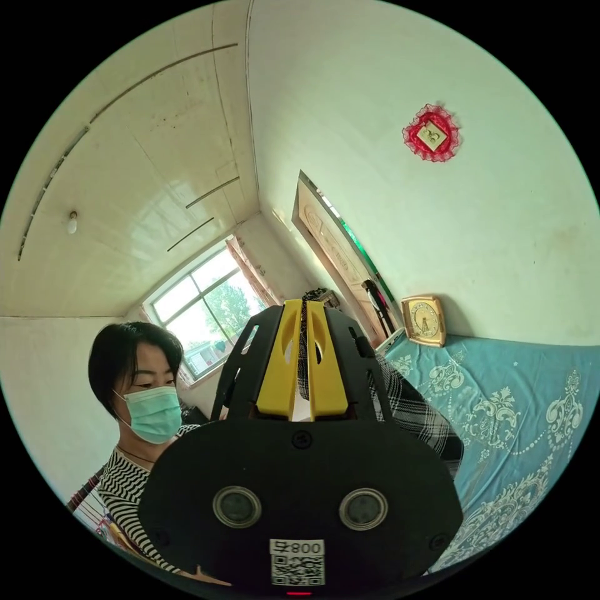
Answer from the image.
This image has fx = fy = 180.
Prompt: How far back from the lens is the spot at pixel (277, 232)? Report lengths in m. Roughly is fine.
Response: 3.27 m

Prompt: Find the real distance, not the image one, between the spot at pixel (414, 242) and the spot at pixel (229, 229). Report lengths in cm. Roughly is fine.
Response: 364 cm

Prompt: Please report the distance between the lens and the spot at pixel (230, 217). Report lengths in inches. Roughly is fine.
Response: 122 in

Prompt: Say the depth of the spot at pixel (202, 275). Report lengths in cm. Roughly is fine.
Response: 344 cm

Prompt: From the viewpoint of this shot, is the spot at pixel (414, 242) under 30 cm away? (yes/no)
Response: no

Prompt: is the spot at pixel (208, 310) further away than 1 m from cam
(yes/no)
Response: yes

